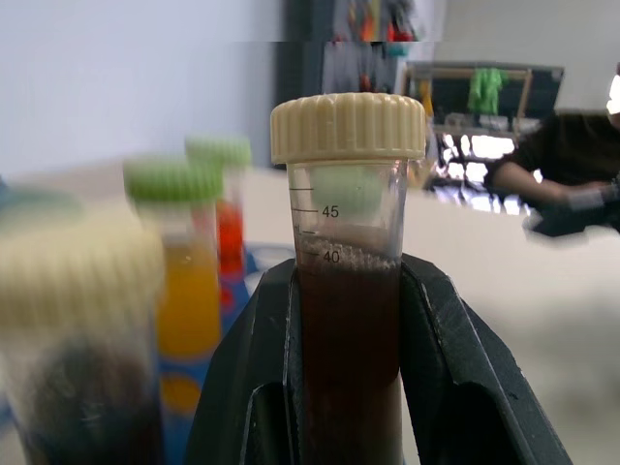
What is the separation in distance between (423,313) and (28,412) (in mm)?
88

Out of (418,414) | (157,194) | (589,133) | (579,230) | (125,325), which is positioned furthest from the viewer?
(589,133)

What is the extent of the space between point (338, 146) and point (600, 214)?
0.818ft

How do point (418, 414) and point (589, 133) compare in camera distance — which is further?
point (589, 133)

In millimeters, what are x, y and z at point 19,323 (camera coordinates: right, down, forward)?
(-56, 17, 73)

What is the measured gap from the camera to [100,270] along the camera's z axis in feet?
0.26

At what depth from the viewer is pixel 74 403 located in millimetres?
86

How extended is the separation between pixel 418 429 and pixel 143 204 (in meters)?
0.11

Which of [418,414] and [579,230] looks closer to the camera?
[418,414]

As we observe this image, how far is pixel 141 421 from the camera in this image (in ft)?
0.33

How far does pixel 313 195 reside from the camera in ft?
0.26

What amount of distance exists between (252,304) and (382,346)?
29 millimetres

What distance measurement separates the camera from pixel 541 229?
0.24 meters

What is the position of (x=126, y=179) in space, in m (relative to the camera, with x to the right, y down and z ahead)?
(-0.066, -0.020, 0.136)

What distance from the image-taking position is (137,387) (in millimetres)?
97

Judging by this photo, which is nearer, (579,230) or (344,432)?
(344,432)

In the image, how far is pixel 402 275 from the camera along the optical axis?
0.08m

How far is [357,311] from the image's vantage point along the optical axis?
78 millimetres

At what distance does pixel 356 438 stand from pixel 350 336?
24 millimetres

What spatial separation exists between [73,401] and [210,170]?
0.304ft

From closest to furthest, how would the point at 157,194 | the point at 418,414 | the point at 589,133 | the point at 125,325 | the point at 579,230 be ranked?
the point at 418,414
the point at 125,325
the point at 157,194
the point at 579,230
the point at 589,133

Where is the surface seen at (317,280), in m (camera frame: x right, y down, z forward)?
(0.001, 0.010, 0.080)

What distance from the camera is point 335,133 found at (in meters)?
0.07
